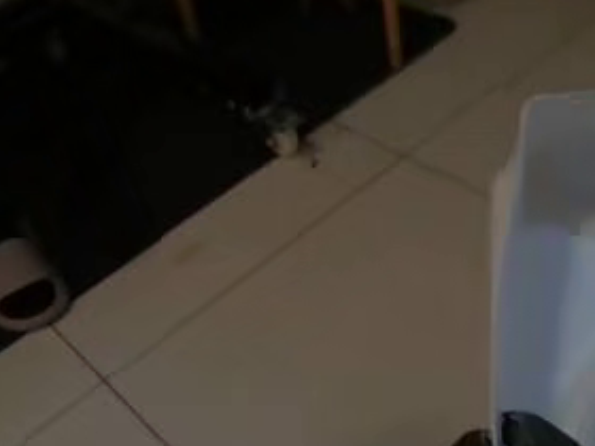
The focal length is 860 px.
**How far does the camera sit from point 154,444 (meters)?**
about 1.040 meters

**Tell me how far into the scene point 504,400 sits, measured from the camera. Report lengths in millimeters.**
about 115 millimeters

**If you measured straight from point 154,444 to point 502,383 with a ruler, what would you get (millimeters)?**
about 974 millimeters

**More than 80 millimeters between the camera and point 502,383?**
yep

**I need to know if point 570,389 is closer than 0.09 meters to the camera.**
nope

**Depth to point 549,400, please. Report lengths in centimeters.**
about 11.8 centimeters

